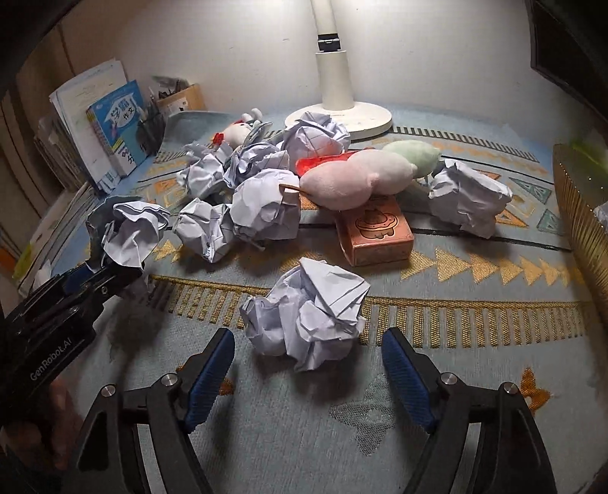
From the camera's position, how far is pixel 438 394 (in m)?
0.062

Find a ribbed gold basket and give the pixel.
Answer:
[581, 227]

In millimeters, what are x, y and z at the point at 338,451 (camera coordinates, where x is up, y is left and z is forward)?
(-89, -15, 89)

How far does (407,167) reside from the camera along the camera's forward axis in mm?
134

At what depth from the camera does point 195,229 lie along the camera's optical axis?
156mm

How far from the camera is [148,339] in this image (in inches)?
5.64

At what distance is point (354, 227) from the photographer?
14.4cm

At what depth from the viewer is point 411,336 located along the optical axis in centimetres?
11.8

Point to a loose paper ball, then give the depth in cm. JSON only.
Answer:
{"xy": [308, 315], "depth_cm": 9.0}

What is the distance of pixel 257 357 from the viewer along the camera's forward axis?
126 millimetres

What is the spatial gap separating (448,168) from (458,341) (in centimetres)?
11.4

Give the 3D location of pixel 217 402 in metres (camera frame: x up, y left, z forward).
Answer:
(-0.076, 0.051, 0.113)

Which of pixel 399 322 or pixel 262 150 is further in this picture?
pixel 262 150

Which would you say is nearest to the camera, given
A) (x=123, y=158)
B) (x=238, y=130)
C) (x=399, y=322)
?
(x=399, y=322)

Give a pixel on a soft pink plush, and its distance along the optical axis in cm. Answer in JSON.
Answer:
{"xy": [353, 182], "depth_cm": 12.6}

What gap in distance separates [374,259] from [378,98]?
35.1 cm

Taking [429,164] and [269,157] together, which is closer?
[429,164]

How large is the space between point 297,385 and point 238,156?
7.27 inches

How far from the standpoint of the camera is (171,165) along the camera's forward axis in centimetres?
33.4

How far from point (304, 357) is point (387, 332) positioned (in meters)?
0.041

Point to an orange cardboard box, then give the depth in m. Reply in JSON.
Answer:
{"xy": [376, 235], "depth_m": 0.137}
